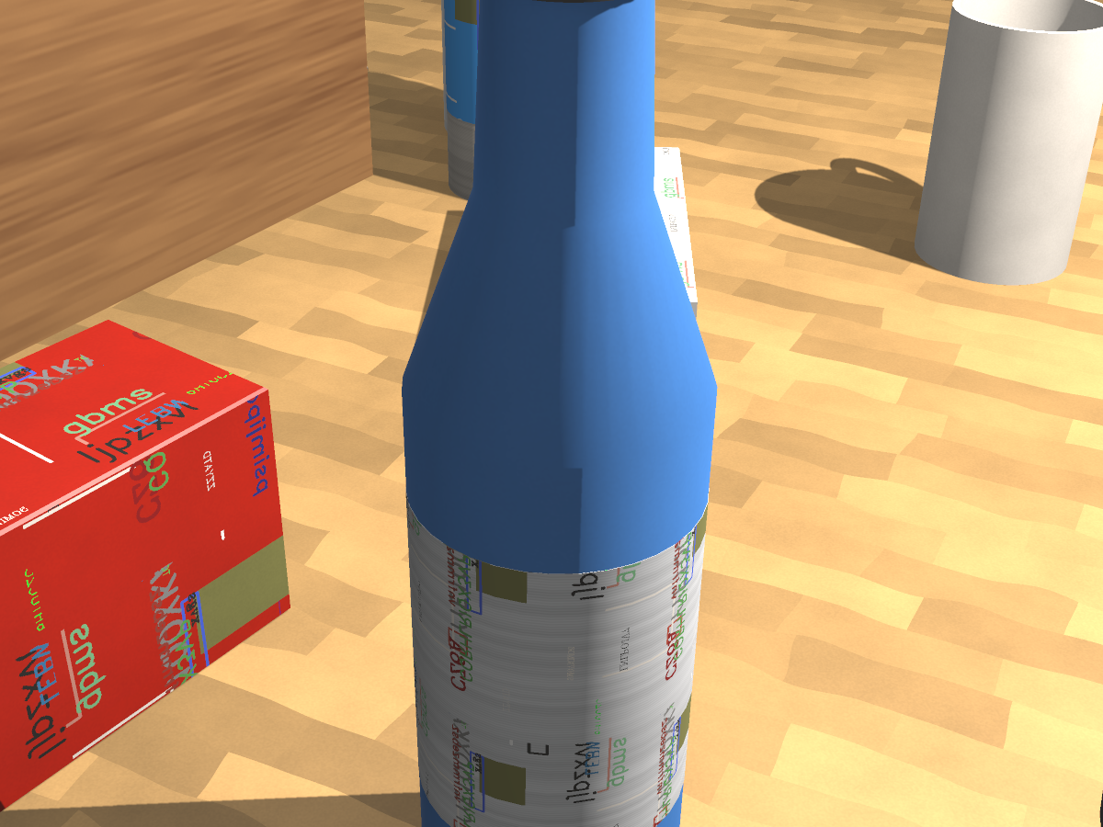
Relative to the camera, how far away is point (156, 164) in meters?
0.598

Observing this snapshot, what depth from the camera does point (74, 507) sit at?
1.139 feet

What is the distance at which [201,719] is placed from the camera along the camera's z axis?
389 millimetres

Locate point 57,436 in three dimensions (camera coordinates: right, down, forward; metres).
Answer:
(-0.126, 0.006, 0.367)

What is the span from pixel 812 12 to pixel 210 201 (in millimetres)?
526

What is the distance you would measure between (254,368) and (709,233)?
0.760 feet

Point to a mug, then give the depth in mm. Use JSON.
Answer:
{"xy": [1011, 139], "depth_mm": 596}

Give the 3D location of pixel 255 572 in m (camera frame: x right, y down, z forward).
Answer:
(-0.085, 0.046, 0.411)

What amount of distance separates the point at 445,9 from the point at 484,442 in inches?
18.21

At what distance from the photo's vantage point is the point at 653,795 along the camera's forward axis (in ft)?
0.985

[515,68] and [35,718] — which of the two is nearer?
[515,68]

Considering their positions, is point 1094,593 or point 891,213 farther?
point 891,213

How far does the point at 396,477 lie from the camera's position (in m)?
0.492

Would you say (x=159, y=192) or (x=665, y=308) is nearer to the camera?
(x=665, y=308)

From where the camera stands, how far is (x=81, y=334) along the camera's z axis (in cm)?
41.4

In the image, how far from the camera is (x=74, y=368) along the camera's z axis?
0.397 m

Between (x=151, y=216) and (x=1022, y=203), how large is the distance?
1.210ft

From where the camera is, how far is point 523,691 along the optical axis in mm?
275
